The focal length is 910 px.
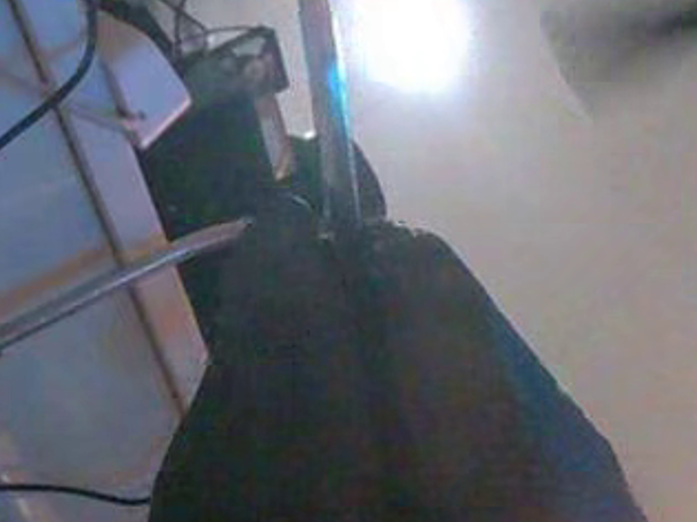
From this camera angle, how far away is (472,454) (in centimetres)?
6.5

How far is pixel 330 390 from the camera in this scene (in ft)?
0.229

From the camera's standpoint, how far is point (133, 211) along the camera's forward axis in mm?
624

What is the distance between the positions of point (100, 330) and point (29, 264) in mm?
88

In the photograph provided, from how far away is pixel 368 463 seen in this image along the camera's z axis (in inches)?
2.58

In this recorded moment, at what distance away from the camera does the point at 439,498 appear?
0.064m

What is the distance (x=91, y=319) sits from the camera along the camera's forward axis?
66.8cm

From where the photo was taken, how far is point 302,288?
3.18 inches

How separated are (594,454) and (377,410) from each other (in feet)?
0.052

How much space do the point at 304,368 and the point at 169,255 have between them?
532 millimetres

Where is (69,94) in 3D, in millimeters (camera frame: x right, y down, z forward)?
(-179, -107, 558)

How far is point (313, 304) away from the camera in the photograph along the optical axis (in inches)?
3.08

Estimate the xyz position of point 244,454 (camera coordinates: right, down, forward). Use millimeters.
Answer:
(-8, 14, 67)

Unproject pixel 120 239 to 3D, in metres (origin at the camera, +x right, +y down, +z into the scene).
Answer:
(-0.162, -0.015, 0.628)

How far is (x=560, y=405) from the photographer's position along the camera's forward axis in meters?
0.070
